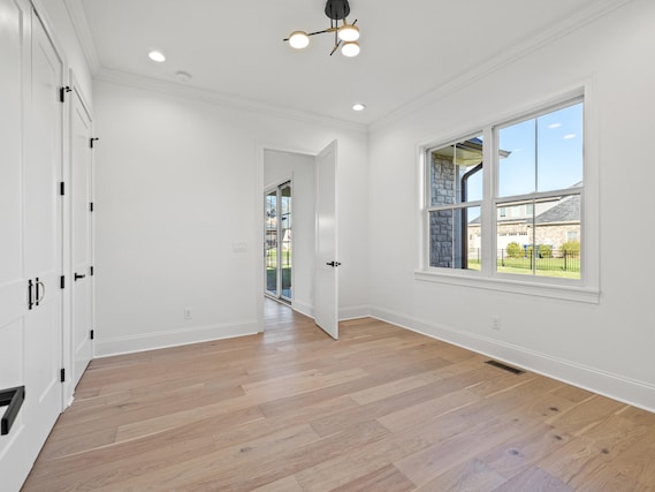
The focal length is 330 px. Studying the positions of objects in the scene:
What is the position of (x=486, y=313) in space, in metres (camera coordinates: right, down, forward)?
(1.58, 0.68, 3.28)

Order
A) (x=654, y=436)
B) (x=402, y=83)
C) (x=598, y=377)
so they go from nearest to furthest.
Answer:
(x=654, y=436)
(x=598, y=377)
(x=402, y=83)

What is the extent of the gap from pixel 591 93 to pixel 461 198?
1467 mm

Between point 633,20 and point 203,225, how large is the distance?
13.5ft

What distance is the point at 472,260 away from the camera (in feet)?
11.7

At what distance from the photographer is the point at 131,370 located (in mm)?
2988

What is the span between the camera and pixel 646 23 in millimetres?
2231

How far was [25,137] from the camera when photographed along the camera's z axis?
1.65 metres

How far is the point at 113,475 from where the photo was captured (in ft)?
5.47

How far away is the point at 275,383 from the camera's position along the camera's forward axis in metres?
2.71

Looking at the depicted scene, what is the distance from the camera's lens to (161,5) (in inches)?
97.6

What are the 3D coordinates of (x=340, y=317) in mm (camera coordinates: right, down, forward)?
(184, 1011, 4693)

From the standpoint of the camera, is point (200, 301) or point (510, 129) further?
point (200, 301)

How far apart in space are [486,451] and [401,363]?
50.1 inches

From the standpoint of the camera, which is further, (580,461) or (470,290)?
(470,290)

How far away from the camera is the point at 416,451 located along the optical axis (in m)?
1.84

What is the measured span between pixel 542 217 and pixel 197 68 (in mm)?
3593

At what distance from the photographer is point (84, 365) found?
2948mm

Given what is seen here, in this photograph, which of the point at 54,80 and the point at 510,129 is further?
the point at 510,129

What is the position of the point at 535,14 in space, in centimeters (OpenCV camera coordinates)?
(161, -179, 254)

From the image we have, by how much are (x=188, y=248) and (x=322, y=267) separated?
64.1 inches

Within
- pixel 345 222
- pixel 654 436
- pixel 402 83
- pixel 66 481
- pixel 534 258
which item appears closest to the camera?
pixel 66 481

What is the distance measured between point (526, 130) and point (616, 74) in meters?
0.76
